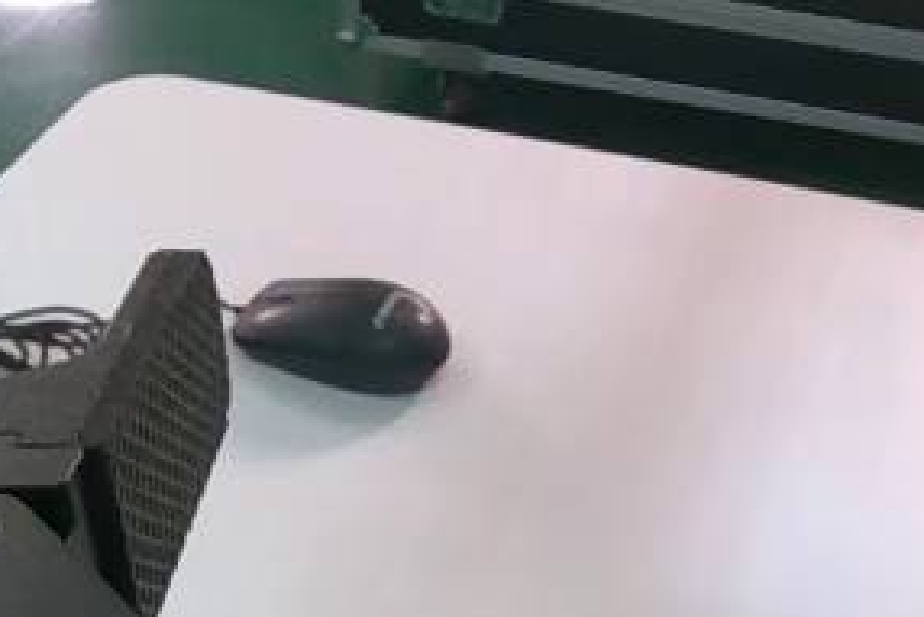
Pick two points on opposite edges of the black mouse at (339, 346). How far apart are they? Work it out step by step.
Physical size ≈ 5.2 cm
Endpoints: (334, 386), (348, 280)
Size in the image = √((348 − 334)² + (386 − 280)²) = 107 px
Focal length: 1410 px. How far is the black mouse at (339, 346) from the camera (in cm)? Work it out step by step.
Depth = focal length × physical size / size in the image = 1410 × 5.2 / 107 = 68.5 cm
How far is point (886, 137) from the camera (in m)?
2.114
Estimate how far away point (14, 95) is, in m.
2.322
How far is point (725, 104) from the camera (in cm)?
214.6
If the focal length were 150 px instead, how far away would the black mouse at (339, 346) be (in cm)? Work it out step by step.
Depth = focal length × physical size / size in the image = 150 × 5.2 / 107 = 7.3 cm
